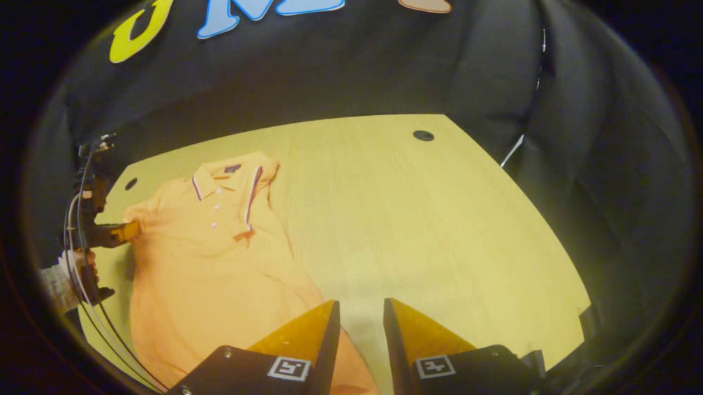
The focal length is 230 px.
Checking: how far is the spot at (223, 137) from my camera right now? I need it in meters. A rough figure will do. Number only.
0.60

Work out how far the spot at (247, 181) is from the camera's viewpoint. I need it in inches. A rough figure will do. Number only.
14

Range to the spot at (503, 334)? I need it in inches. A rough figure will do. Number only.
7

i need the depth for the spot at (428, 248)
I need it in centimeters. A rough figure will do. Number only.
30

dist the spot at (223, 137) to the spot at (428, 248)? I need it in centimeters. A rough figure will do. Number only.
66

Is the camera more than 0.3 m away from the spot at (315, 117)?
yes

